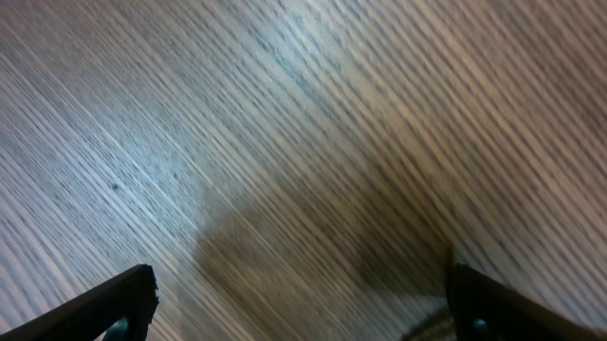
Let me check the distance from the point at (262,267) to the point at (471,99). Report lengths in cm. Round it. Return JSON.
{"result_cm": 9}

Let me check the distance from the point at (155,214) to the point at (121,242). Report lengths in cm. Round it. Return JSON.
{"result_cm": 2}

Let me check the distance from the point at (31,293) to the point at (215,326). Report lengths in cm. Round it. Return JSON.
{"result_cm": 8}

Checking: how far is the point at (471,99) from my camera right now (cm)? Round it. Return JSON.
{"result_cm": 9}

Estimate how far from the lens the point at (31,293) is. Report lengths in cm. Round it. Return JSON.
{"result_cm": 13}

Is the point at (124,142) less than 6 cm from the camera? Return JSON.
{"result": false}

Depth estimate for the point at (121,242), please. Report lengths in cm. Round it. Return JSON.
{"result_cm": 12}

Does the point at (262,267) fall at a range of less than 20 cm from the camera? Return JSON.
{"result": true}

